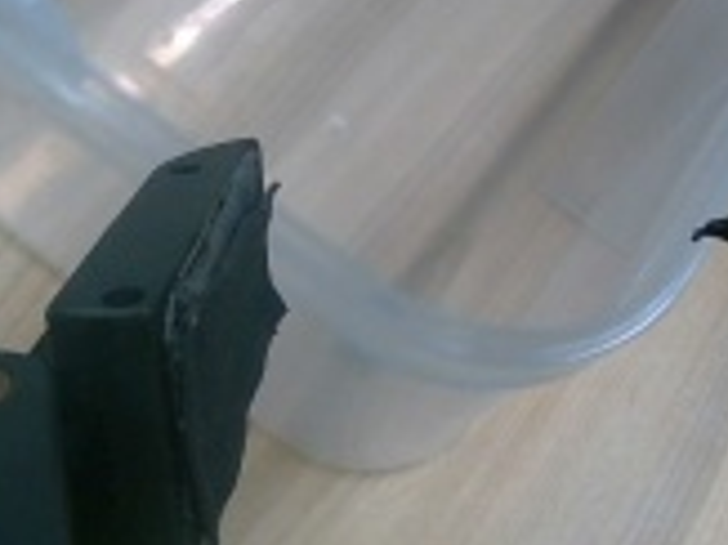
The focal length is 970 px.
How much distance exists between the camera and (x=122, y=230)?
0.09 metres

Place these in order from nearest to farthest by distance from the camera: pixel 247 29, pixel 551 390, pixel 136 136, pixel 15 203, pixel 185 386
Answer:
pixel 185 386 < pixel 136 136 < pixel 15 203 < pixel 551 390 < pixel 247 29

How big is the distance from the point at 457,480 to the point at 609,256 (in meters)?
0.07

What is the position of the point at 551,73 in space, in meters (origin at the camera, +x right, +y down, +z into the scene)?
(0.054, -0.057, 0.271)

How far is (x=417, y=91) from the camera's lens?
26.1 centimetres

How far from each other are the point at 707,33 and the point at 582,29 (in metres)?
0.10

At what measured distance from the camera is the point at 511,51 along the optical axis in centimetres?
27.1

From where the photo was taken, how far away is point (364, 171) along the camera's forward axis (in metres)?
0.25

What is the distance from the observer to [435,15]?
27.1cm

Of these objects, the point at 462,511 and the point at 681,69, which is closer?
the point at 681,69

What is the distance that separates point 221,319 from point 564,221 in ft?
0.59

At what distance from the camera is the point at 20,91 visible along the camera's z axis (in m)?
0.14

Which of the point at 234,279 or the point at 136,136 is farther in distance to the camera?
the point at 136,136

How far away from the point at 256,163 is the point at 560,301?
0.493 ft

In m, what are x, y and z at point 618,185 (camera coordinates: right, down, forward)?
(0.070, -0.024, 0.260)

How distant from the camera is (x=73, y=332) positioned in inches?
3.09

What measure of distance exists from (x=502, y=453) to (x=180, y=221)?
15.1 centimetres

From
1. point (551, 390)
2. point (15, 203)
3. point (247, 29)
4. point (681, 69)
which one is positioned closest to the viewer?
point (681, 69)

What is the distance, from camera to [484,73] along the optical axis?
267 millimetres

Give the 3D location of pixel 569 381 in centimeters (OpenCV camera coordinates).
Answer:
(5.1, 2.7, 23.7)

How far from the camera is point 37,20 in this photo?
13.4 cm

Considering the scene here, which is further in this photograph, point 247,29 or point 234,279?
point 247,29
